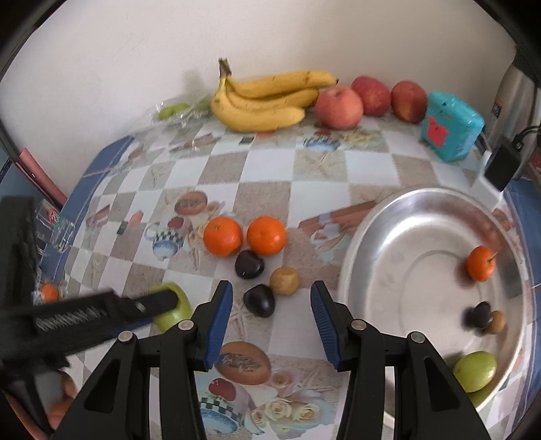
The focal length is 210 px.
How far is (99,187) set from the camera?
1.165 feet

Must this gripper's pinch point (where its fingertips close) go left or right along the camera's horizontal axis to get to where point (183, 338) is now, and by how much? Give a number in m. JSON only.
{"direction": "left", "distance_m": 0.034}

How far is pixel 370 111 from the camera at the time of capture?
0.895 ft

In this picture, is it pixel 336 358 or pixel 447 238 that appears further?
pixel 447 238

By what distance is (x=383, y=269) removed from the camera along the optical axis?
167 mm

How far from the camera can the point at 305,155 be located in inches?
10.07

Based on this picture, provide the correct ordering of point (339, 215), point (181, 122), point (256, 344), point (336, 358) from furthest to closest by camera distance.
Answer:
point (181, 122) > point (339, 215) > point (256, 344) > point (336, 358)

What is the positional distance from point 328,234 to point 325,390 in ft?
0.473

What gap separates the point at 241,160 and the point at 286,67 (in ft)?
0.781

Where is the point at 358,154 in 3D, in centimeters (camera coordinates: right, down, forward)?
(11.7, -10.3, 24.2)

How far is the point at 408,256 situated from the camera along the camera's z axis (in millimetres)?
167

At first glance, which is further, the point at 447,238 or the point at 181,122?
the point at 181,122

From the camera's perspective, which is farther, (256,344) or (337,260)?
(337,260)

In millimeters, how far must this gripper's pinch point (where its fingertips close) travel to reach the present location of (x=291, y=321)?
56

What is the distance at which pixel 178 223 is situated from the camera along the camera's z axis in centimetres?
24.6

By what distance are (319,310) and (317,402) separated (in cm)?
10.0

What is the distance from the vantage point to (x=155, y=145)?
1.252ft

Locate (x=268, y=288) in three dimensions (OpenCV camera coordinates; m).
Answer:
(-0.001, 0.046, 0.166)

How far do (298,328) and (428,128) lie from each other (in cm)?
32.3

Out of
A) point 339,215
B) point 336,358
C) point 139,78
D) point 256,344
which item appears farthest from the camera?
point 139,78

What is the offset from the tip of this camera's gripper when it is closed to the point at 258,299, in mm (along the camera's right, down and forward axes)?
(-10, 17, 30)

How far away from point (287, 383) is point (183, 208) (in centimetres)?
23.6

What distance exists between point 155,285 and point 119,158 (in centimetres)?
41.6

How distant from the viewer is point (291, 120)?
0.277 m

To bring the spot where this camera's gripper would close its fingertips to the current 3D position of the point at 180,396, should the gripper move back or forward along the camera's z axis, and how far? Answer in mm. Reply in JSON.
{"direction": "back", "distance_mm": 88}

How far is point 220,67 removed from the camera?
27.5 cm

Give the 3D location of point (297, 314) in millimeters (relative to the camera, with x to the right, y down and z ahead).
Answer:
(24, 70, 167)
